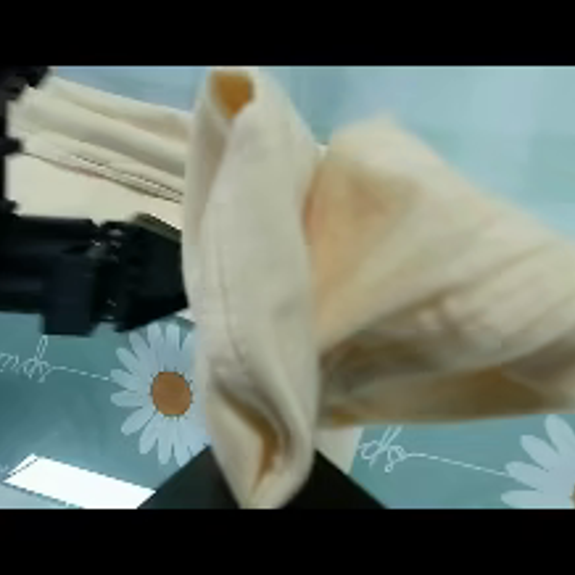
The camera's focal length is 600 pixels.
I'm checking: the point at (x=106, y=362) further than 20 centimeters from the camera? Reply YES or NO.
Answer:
YES.
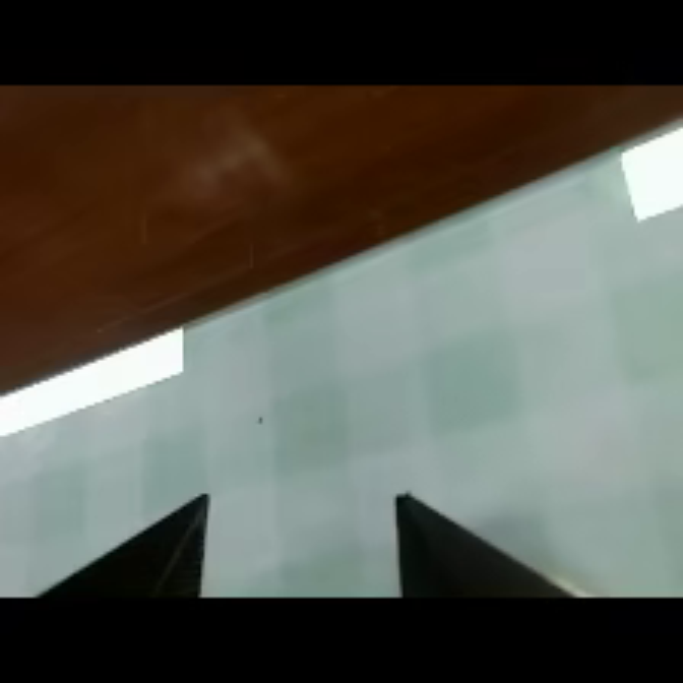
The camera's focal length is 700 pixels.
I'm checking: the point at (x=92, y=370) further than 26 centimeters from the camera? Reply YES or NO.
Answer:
YES.
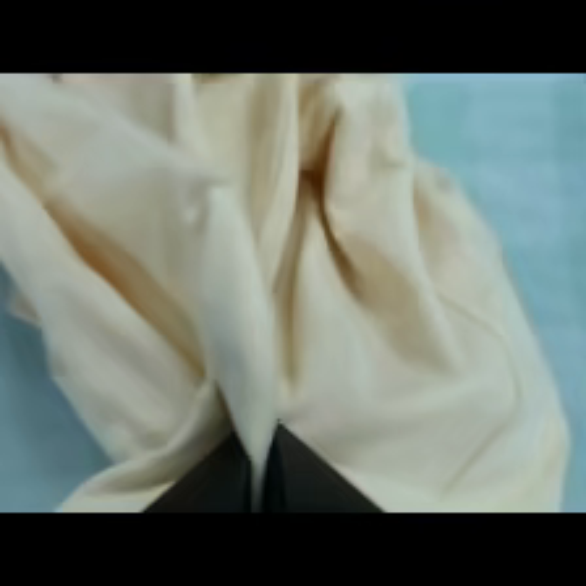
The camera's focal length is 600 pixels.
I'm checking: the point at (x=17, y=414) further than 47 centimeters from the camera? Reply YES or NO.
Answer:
NO.
